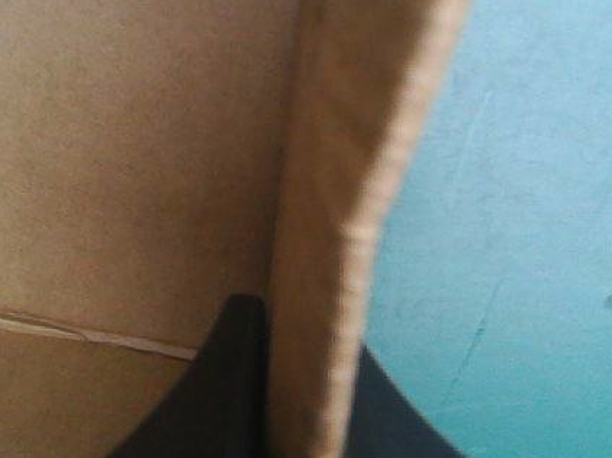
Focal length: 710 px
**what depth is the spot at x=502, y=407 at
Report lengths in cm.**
21.6

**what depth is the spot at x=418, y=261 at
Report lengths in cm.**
20.4

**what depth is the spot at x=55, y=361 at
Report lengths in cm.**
19.2

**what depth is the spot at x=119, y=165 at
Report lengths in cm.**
18.6

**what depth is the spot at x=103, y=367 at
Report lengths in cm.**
19.3

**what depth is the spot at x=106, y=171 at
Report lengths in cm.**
18.6

